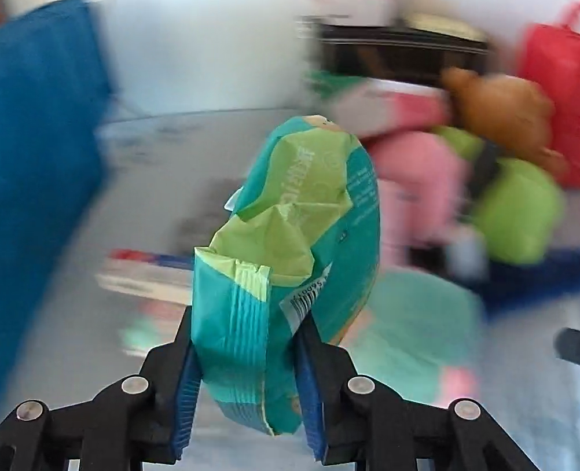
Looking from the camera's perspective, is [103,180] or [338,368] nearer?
[338,368]

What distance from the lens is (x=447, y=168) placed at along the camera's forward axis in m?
0.316

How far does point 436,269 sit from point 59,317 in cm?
42.9

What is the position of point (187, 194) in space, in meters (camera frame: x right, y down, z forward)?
(-0.146, -0.059, 0.491)

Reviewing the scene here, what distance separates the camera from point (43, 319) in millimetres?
346

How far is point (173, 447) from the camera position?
0.206 ft

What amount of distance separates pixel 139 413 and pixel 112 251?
0.403m

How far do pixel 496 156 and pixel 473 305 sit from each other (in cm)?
15.8

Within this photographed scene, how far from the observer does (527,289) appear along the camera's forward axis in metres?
0.323

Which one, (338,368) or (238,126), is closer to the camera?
(338,368)

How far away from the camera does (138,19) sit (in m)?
0.533

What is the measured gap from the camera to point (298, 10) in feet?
1.717

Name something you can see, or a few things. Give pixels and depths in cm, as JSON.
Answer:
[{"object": "teal-and-green packet", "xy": [303, 228], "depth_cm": 10.0}]

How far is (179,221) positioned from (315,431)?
0.413 meters

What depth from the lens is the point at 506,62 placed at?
53.5 centimetres

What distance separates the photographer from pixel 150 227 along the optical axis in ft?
1.461

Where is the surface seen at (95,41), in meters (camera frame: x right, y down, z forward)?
(-0.251, -0.258, 0.369)

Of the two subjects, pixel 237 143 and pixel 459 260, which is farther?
pixel 237 143
